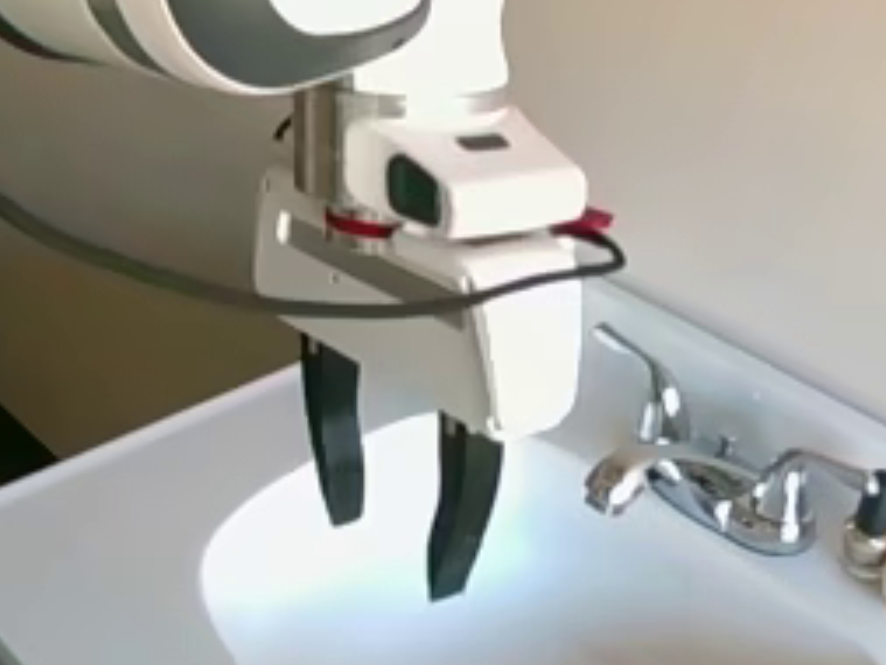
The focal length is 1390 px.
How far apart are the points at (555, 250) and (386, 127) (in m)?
0.079
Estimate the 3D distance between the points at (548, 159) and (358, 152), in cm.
7.3
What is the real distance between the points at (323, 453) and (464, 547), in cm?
10.0
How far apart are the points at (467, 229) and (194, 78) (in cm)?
10.8
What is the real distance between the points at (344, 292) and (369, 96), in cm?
9.8
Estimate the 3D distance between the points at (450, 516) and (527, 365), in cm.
9.3
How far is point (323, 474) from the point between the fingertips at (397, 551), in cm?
5.4
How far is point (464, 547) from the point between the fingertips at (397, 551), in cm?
5.7
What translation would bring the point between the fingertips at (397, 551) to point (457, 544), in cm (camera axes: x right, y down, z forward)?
3.1, -0.8, -4.9
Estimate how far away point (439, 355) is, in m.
0.553
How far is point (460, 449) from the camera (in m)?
0.570
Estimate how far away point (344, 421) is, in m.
0.656
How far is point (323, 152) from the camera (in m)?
0.544
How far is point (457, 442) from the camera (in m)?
0.569
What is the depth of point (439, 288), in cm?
54.9
